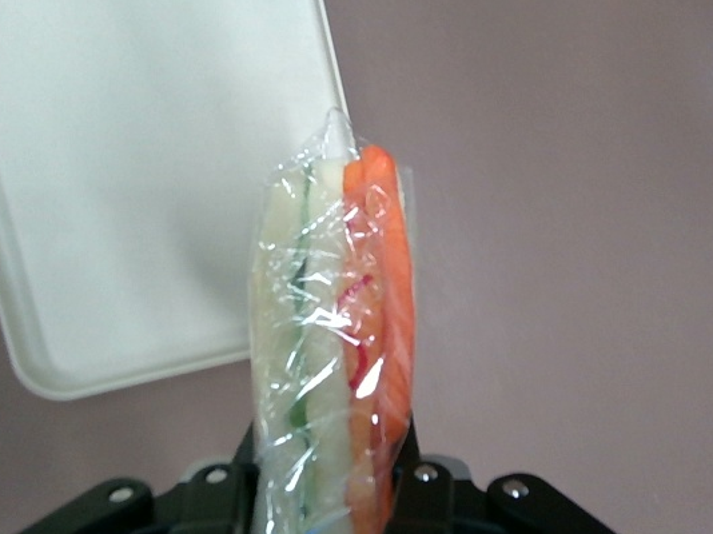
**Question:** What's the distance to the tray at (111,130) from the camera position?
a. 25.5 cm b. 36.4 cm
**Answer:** b. 36.4 cm

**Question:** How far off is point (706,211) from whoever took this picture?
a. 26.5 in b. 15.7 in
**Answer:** b. 15.7 in

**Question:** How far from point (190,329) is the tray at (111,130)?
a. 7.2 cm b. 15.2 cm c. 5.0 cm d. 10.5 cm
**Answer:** b. 15.2 cm

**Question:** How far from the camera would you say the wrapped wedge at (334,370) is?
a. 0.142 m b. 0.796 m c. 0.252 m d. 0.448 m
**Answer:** a. 0.142 m

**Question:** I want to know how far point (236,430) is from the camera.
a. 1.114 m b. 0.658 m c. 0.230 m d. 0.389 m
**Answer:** d. 0.389 m

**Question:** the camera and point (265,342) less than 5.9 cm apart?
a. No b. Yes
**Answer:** a. No

